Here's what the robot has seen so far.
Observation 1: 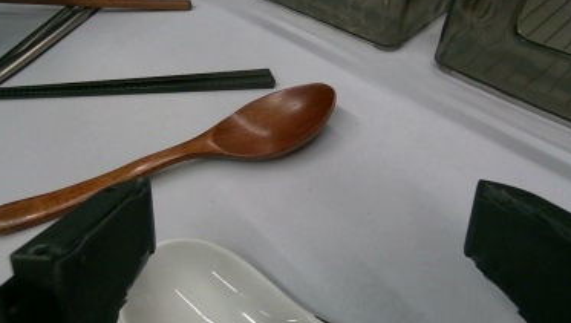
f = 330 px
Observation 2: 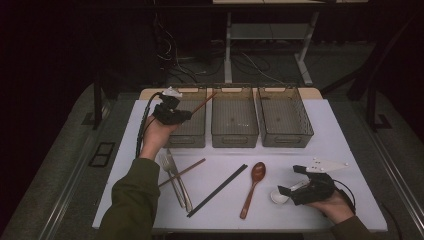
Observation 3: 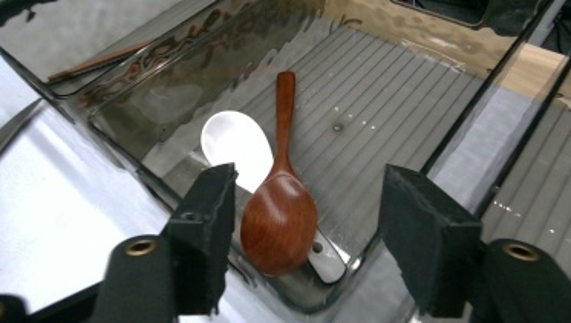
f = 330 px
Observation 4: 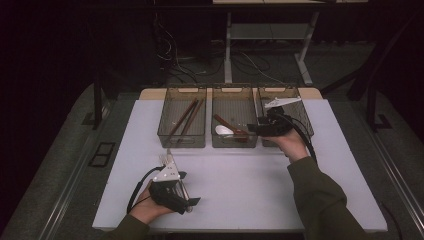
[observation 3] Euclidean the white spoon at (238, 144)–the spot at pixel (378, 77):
13.7 centimetres
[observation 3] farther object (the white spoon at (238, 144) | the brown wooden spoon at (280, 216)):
The white spoon
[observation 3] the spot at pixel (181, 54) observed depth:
22.2 centimetres
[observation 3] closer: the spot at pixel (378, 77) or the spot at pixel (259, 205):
The spot at pixel (259, 205)
